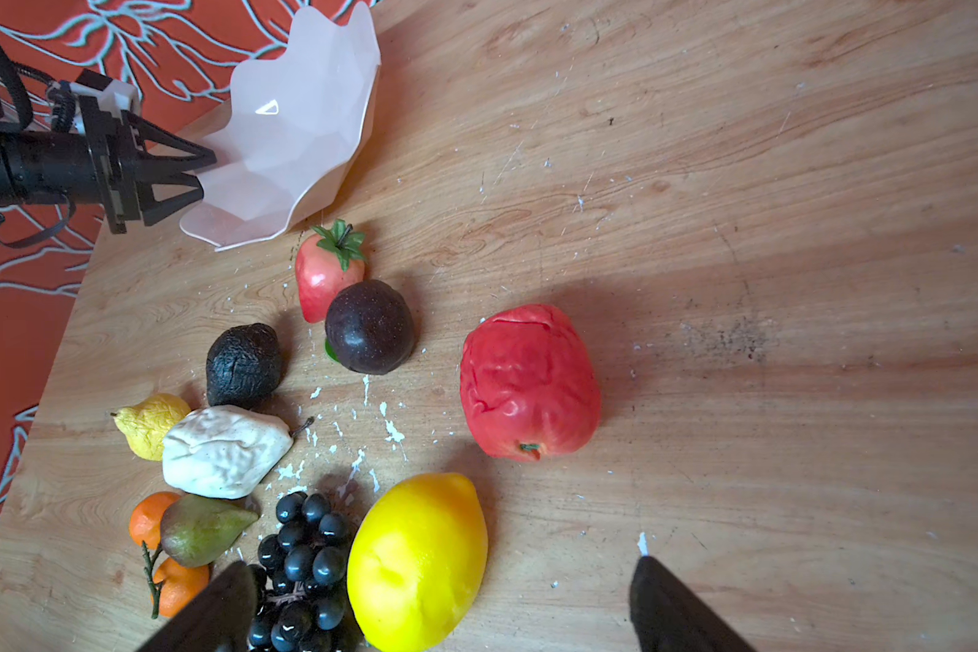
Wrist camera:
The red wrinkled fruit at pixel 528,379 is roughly 6.5 cm across.
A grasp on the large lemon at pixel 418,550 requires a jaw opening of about 7.0 cm.
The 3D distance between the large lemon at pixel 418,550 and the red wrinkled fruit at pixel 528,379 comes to 9.3 cm.
